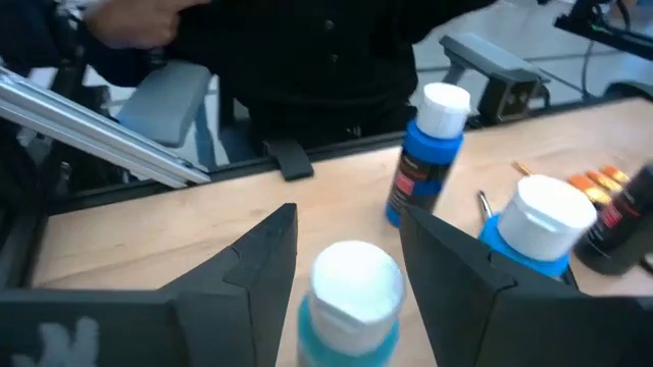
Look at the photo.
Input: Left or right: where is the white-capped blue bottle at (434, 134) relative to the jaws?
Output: right
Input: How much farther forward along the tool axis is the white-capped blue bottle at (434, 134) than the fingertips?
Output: 9.1 cm
